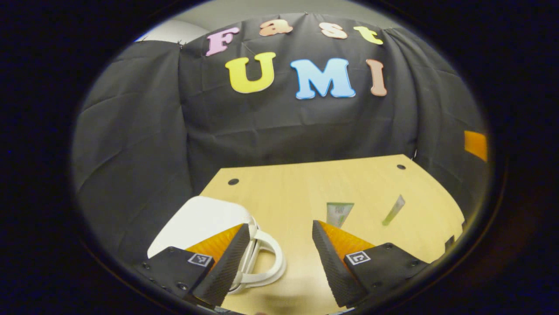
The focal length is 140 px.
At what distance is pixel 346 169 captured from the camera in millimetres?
664

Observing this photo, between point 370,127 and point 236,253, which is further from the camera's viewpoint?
point 370,127

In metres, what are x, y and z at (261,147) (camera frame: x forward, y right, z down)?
(1.049, -0.133, -0.108)

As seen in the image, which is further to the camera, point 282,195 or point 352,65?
point 352,65

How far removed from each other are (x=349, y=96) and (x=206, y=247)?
42.88 inches

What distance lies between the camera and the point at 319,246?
10.9cm

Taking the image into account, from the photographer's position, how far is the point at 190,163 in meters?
1.16

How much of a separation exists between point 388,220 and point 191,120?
1.51 meters

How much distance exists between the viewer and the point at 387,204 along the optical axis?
0.39 metres

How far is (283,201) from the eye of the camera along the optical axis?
0.53m

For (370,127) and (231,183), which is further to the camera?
(370,127)

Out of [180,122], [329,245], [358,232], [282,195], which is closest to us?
[329,245]

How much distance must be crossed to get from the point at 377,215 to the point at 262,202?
1.475ft

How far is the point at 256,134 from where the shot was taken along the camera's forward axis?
1018mm

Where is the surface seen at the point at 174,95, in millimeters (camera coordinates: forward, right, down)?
(873, -966, -672)

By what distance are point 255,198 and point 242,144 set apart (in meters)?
0.62

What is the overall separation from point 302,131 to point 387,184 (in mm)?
678

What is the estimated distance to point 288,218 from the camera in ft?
1.45

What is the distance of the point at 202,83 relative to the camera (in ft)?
2.91

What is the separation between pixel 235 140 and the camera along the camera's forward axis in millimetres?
1056

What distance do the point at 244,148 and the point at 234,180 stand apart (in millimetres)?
426

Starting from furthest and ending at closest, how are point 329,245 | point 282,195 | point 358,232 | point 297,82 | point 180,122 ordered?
point 180,122 → point 297,82 → point 282,195 → point 358,232 → point 329,245

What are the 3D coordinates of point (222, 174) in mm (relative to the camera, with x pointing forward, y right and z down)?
(790, -340, 96)
